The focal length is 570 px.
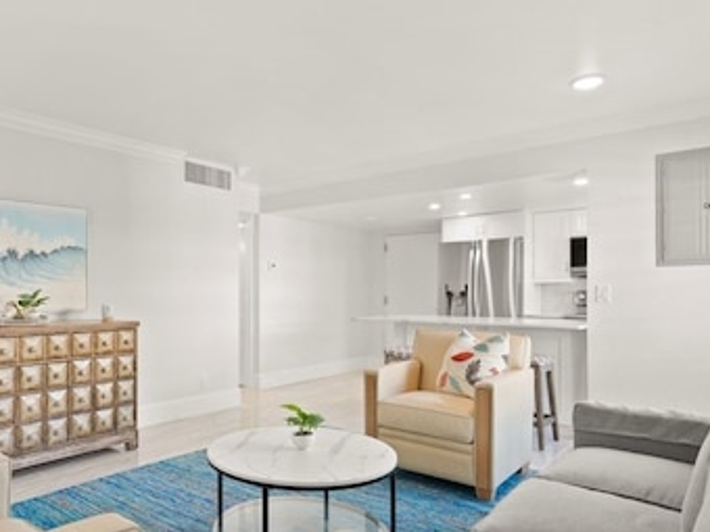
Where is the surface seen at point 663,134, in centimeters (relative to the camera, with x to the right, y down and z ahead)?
(209, -91, 467)

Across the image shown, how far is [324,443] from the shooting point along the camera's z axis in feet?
9.12

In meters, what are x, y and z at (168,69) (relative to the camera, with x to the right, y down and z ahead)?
(-1.12, -1.16, 3.29)

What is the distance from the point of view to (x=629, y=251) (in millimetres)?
4760

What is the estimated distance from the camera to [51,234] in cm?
405

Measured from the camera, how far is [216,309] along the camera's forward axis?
5.54 m

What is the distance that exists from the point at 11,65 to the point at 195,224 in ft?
8.04

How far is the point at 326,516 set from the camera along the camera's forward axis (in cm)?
281

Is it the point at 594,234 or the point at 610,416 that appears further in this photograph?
the point at 594,234

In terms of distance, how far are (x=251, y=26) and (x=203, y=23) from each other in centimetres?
24

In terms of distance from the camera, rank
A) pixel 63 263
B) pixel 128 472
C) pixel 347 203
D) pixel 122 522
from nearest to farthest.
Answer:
pixel 122 522 < pixel 128 472 < pixel 63 263 < pixel 347 203

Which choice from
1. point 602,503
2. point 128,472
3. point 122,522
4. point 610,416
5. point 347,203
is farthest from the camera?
point 347,203

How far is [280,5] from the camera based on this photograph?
8.77 feet

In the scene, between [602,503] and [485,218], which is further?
[485,218]

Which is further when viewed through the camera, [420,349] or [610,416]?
[420,349]

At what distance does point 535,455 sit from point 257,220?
13.1 ft

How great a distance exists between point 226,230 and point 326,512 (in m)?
3.48

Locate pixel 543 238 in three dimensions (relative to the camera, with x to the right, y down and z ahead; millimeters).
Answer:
(1961, -278, 6877)

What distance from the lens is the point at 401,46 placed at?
325 centimetres

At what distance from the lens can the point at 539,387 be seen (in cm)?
478

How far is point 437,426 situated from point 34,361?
2.61 m

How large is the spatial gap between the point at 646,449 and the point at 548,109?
2.61m

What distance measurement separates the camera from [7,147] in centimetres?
382
